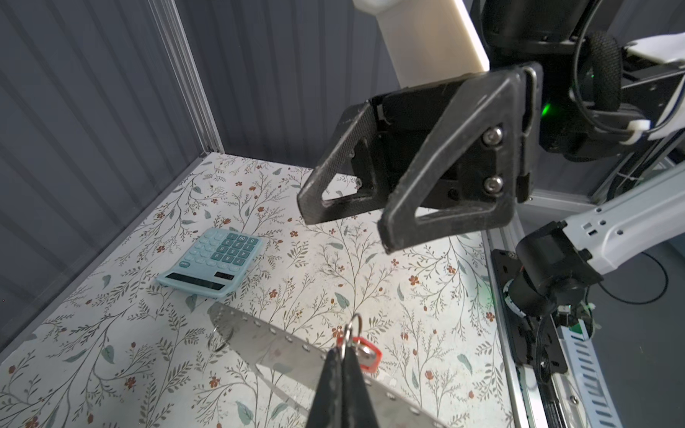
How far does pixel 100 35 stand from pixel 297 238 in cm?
48.4

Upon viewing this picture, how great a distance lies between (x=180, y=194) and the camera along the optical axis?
1.968 ft

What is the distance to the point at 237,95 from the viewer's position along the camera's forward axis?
652mm

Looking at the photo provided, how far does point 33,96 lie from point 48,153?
0.077 metres

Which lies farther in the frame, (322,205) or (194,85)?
(194,85)

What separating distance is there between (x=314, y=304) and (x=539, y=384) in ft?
1.117

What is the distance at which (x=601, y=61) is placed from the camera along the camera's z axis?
0.160m

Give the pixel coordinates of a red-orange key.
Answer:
[366,354]

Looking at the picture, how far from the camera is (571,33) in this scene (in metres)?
0.155

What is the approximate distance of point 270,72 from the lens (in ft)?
1.948

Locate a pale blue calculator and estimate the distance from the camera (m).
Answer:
[214, 261], 0.457 m

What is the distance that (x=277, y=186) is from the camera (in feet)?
2.065

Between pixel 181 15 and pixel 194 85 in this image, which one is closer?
pixel 181 15

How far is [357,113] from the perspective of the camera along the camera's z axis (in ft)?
0.523

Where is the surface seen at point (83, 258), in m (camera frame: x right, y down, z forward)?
(-0.489, 0.079, 0.480)

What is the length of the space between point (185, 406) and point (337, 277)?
270 mm

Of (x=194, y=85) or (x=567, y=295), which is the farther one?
(x=194, y=85)

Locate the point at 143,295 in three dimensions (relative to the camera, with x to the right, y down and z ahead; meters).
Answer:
(-0.338, 0.129, 0.433)

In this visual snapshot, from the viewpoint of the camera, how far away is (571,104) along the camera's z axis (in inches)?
7.07

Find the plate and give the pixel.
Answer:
(275, 341)
